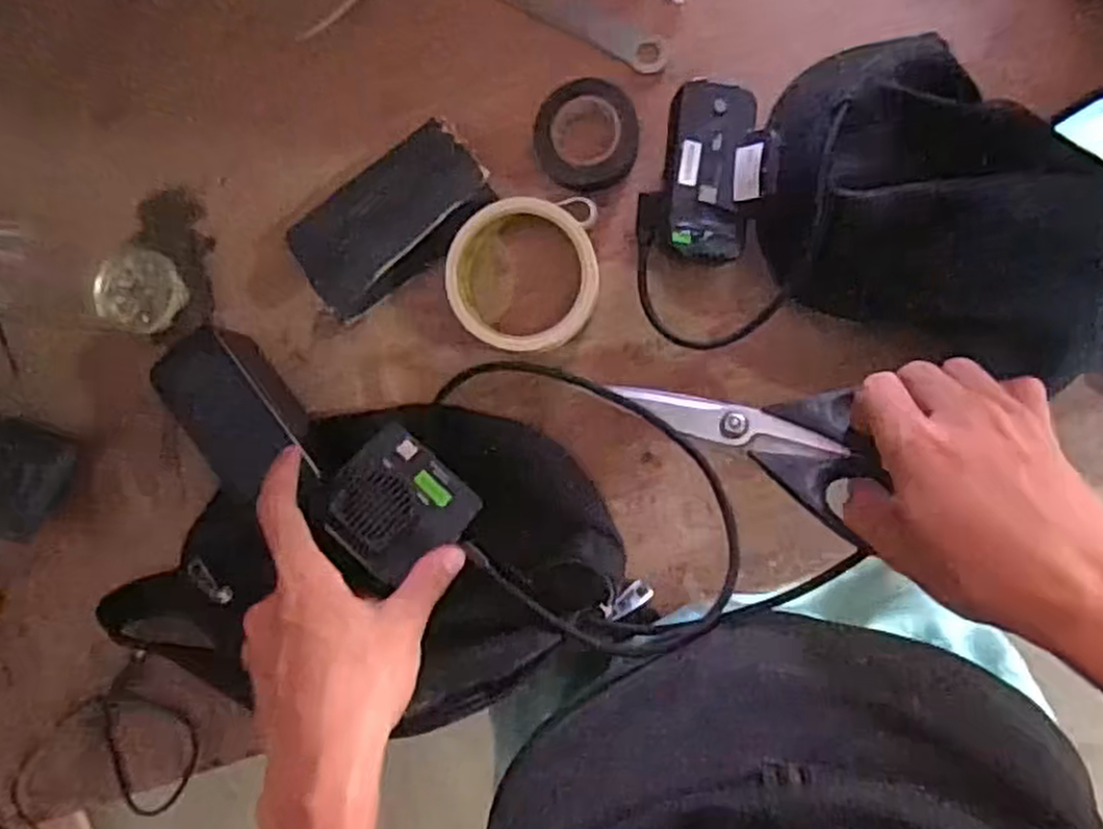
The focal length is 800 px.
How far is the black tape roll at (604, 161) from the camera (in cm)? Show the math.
Opposite edges: (586, 77), (586, 193)
Real span ≈ 7.2 cm
Span in pixels = 193 − 77 = 116 px
Depth = focal length × real span ÷ span in pixels = 800 × 7.2 ÷ 116 = 49.7 cm
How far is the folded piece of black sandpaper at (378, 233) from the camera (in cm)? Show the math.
Opposite edges: (309, 285), (477, 159)
Real span ≈ 13.4 cm
Span in pixels = √((477 − 309)² + (285 − 159)²) = 210 px
Depth = focal length × real span ÷ span in pixels = 800 × 13.4 ÷ 210 = 51.0 cm
